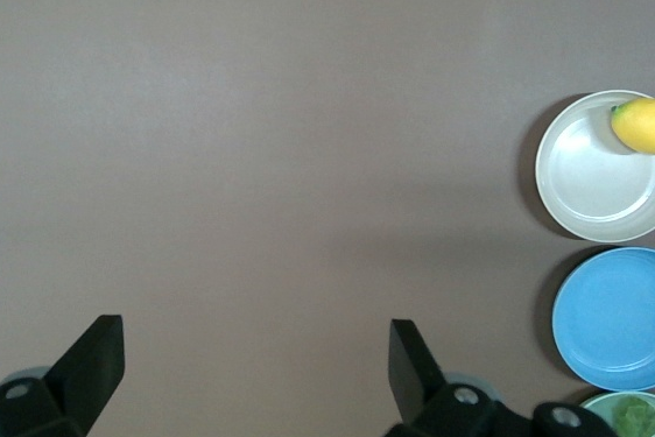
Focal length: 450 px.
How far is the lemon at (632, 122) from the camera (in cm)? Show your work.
True size: about 5.9 cm
Opposite edges: (632, 100), (632, 148)
Size in pixels = 148 - 100 = 48 px
Distance = focal length * true size / size in pixels = 450 * 5.9 / 48 = 55.3 cm
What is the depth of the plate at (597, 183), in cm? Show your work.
True size: about 19.3 cm
Opposite edges: (595, 93), (595, 240)
Size in pixels = 240 - 93 = 147 px
Distance = focal length * true size / size in pixels = 450 * 19.3 / 147 = 59.1 cm
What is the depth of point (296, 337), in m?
0.632
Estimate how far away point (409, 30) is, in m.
0.594
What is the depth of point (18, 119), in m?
0.618
